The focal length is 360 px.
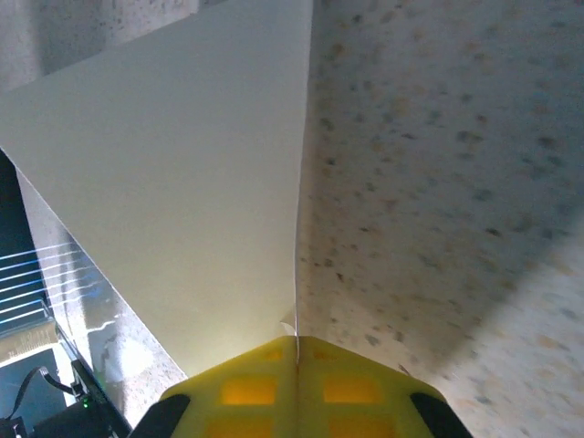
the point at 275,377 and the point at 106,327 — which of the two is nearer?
the point at 275,377

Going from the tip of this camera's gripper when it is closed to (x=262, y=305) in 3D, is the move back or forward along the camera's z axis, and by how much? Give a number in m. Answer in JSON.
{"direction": "forward", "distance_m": 0.032}

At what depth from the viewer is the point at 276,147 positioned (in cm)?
11.3

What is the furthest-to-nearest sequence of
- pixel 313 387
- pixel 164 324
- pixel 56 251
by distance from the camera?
pixel 56 251, pixel 164 324, pixel 313 387

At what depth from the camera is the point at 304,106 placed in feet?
0.349

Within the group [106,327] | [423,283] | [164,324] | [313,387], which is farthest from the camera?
[106,327]

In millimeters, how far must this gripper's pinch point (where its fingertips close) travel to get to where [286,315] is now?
36

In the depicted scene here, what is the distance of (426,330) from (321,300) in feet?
0.120

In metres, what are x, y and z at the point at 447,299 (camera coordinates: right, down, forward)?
(0.038, 0.019, 0.088)

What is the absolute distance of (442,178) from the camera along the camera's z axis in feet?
0.269

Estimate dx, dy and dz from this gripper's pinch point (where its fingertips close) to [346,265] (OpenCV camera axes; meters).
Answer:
(0.015, -0.021, 0.016)

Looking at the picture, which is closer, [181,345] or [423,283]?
[423,283]

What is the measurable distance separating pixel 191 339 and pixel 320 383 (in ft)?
0.217

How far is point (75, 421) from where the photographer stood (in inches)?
15.52

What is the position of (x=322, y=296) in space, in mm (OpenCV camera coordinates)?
(10, 24, 119)

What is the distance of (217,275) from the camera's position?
119 mm

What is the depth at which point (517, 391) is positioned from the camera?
0.263 feet

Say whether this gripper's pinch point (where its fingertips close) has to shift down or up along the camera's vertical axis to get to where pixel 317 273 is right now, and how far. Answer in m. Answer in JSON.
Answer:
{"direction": "up", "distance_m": 0.018}

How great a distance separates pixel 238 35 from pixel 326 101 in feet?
0.112

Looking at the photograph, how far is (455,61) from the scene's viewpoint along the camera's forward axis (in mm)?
75

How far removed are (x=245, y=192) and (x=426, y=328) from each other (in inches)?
2.63

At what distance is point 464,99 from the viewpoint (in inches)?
2.96

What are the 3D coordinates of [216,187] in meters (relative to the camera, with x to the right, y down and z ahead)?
(-0.024, -0.011, 0.114)

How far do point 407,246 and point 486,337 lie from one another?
28 mm

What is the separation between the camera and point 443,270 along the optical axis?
0.087 m

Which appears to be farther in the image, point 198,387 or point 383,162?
point 383,162

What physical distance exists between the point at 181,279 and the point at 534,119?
0.338 feet
